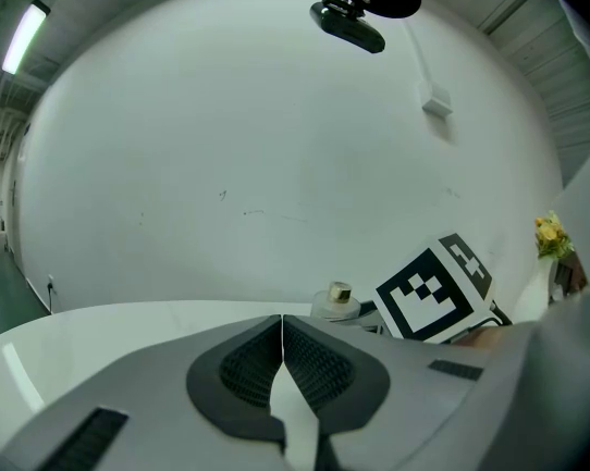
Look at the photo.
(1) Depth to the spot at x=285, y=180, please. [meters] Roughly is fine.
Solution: About 0.34 m
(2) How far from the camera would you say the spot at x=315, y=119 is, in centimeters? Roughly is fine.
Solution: About 33 cm
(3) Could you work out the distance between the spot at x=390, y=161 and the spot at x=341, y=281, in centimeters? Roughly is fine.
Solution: About 30 cm
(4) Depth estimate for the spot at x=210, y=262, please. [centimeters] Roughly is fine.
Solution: About 35 cm
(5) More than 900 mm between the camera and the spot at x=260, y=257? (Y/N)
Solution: N
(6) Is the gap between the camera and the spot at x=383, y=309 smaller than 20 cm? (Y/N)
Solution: Y
